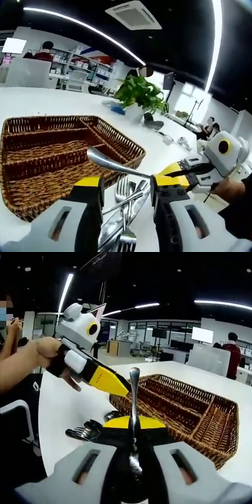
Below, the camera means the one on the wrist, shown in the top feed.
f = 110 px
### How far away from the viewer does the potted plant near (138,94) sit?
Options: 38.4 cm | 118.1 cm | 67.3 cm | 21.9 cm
67.3 cm

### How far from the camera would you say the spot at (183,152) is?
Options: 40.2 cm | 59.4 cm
59.4 cm

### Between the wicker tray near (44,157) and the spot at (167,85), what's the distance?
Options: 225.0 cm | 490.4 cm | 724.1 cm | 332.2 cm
225.0 cm

